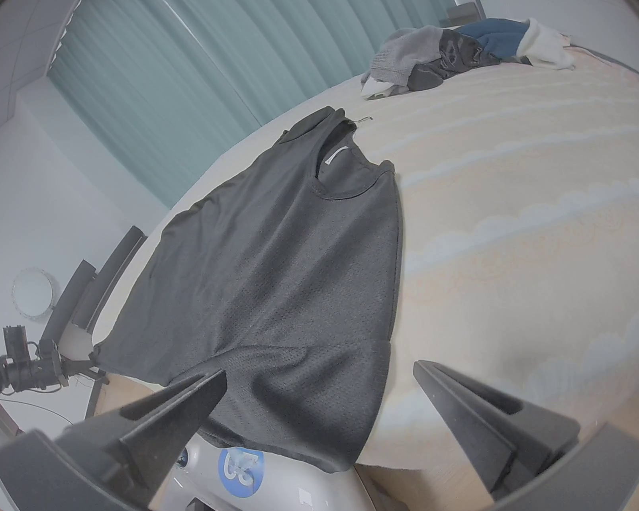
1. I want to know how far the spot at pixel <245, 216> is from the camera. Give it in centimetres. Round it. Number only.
25
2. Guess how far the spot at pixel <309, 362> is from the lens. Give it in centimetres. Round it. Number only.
9
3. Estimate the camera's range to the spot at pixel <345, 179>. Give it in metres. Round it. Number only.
0.19
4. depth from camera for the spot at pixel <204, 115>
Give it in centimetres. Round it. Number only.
139
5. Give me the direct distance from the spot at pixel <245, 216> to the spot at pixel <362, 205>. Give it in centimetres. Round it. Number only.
16
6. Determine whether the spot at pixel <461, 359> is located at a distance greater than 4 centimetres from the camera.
yes
